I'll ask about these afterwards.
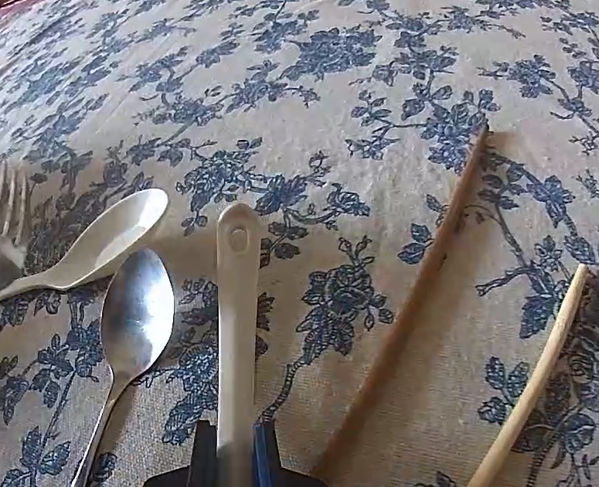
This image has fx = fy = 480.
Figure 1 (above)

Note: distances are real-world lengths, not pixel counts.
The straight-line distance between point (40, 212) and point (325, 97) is 16 centimetres.
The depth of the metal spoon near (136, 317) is 15 centimetres.
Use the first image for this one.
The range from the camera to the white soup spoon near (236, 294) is 15 centimetres.
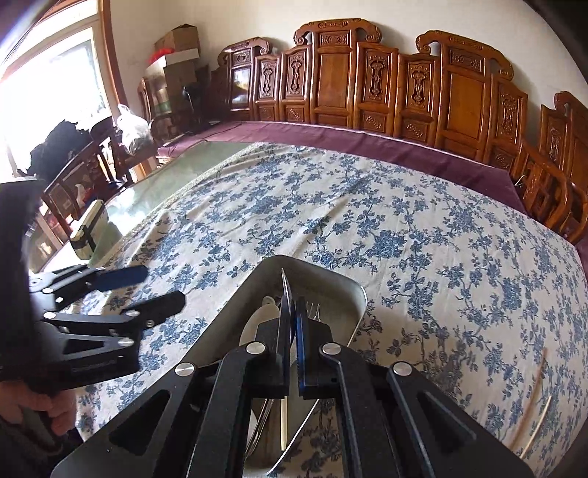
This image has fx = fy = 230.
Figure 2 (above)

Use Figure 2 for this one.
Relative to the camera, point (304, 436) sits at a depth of 16 centimetres.
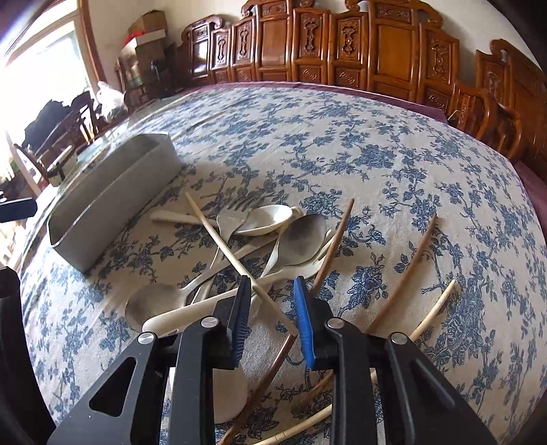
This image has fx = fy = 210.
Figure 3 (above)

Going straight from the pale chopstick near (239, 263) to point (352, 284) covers 8 centimetres.
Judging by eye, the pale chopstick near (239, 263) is 15 centimetres from the camera.
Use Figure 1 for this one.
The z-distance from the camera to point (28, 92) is 33 centimetres.
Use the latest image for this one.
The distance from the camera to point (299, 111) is 35 centimetres.
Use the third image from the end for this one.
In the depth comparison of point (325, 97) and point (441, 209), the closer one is point (441, 209).
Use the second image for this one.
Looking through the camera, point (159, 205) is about 47 centimetres away.
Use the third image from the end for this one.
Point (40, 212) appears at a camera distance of 22 centimetres.
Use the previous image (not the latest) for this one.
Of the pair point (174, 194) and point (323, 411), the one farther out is point (174, 194).
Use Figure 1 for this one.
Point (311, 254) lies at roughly 17 centimetres from the camera.
